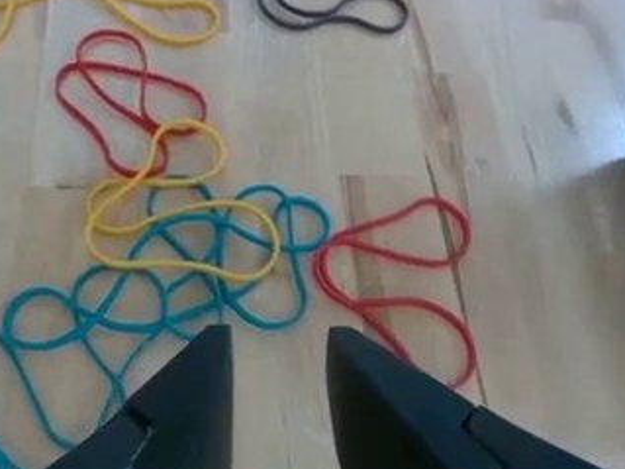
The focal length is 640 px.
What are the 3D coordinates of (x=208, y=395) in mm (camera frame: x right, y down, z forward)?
(-13, 19, 76)

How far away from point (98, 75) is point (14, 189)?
6.8cm

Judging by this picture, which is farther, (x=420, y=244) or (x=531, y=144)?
(x=531, y=144)

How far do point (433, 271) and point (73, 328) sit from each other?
0.485ft

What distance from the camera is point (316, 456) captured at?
22.5 cm

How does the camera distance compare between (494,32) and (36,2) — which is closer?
(36,2)

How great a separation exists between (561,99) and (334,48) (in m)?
0.122

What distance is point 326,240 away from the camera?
0.268 m

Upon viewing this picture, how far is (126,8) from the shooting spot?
30.1 centimetres

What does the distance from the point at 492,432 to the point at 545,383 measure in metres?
0.209

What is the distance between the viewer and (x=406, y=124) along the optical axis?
0.313 m

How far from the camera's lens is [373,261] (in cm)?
27.0

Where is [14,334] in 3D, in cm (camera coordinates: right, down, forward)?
(-10.5, 3.5, 21.5)

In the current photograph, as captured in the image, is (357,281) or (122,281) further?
(357,281)

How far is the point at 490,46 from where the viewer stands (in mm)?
355

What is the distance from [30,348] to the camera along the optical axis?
21.3 centimetres

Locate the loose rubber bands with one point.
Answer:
(100, 326)

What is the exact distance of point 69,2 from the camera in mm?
294
